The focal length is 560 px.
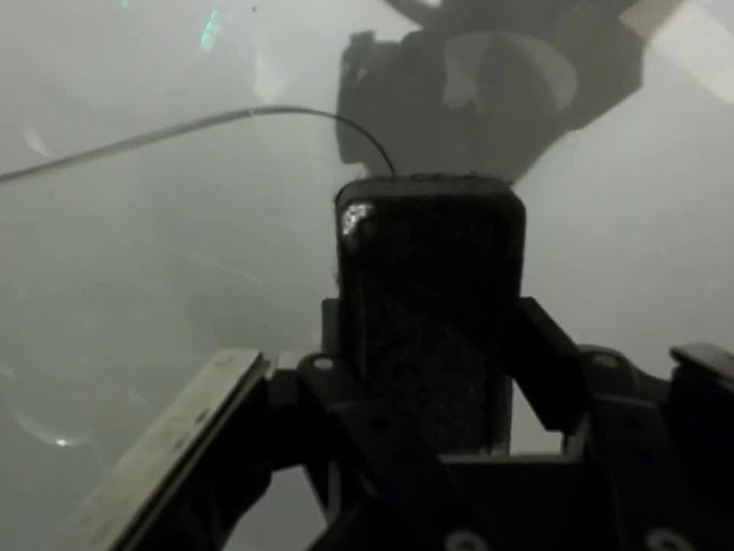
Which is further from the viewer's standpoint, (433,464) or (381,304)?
(381,304)

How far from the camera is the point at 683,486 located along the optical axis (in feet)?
0.277

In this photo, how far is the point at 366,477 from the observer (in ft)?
0.280

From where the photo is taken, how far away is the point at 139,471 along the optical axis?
8.7 centimetres

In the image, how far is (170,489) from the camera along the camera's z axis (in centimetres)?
8.4

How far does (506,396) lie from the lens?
0.498ft

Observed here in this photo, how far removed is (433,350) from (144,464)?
79 mm

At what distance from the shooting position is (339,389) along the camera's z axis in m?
0.110

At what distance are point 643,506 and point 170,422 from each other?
0.076m

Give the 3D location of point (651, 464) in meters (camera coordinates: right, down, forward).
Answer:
(0.044, 0.029, 0.089)

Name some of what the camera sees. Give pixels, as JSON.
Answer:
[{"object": "eraser", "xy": [430, 259]}]

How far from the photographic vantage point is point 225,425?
0.100 meters

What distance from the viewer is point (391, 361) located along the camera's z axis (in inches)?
5.76

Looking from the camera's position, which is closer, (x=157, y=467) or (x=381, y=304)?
(x=157, y=467)

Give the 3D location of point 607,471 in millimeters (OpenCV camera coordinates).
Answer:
(36, 29, 86)

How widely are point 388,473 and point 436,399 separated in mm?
66

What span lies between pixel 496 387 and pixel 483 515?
0.077 m
